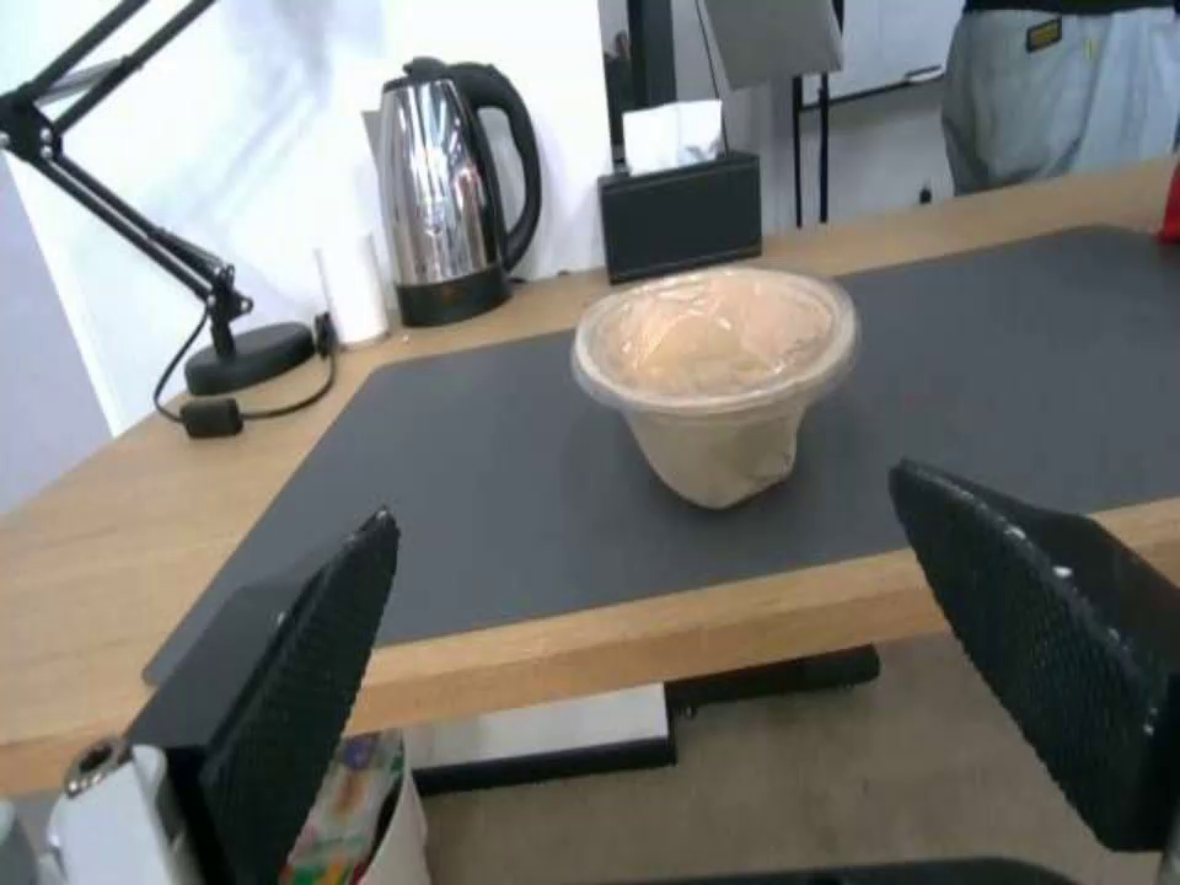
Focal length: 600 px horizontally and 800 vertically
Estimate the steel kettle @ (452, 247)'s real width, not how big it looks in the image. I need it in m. 0.20 m
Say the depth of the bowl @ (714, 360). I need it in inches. 15 in
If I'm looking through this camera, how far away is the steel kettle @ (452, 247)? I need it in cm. 71 cm
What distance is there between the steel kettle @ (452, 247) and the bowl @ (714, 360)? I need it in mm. 431 mm
